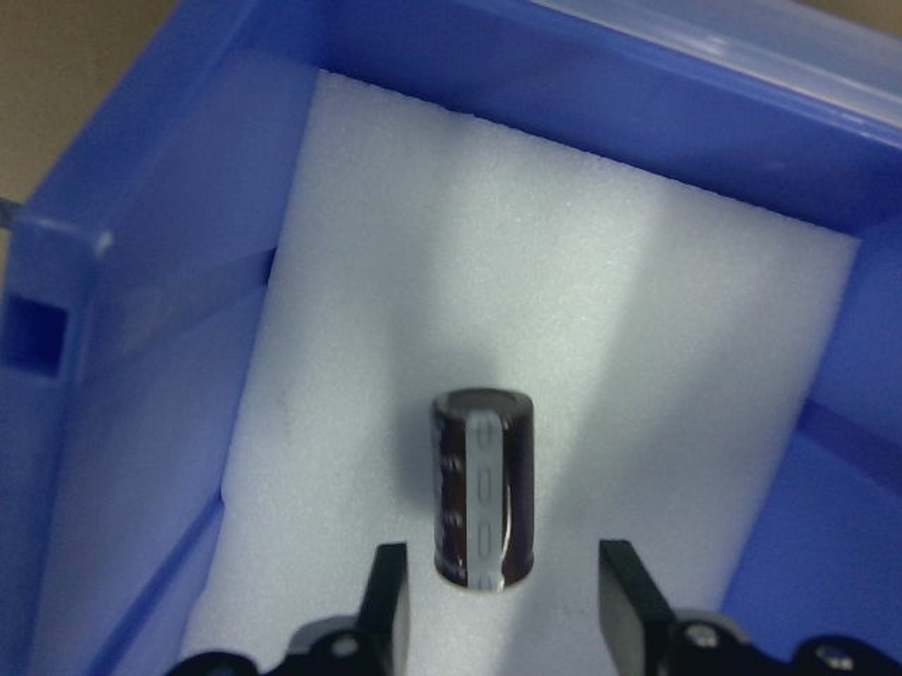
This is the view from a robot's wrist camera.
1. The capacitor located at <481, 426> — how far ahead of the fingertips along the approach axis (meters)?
0.031 m
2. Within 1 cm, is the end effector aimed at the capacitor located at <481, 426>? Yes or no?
no
